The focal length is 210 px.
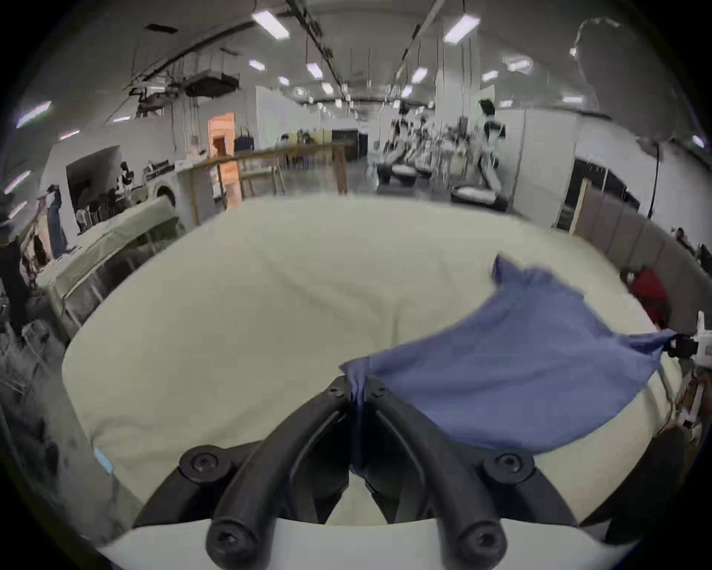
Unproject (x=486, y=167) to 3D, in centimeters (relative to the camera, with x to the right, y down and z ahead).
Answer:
(158.7, -143.6, 198.6)

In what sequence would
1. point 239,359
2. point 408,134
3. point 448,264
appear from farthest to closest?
point 408,134
point 448,264
point 239,359

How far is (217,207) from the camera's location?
2.253 meters

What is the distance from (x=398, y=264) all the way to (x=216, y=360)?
36.0cm

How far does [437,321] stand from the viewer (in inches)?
11.66

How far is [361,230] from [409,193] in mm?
2491

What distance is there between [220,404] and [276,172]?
9.886 ft

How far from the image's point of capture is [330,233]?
0.534 meters

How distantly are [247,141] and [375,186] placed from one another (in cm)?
192.5

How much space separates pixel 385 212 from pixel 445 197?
2431mm

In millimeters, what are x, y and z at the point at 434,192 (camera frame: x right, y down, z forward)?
(1145, -1376, 2764)

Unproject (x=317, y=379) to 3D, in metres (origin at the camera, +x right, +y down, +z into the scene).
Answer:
(-0.045, 0.109, 0.228)

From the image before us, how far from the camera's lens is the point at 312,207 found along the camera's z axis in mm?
720

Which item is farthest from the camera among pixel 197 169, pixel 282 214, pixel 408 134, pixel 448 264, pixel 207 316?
pixel 408 134

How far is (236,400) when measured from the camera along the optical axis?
0.664 feet

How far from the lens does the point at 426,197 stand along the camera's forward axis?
99.45 inches

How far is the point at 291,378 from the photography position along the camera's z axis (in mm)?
227

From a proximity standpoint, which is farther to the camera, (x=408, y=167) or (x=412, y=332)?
(x=408, y=167)

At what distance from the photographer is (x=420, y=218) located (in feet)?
2.052

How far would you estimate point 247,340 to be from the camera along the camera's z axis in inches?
10.48

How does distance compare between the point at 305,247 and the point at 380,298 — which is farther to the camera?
the point at 305,247

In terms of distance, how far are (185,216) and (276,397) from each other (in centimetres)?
256.3

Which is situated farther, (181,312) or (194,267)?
(194,267)
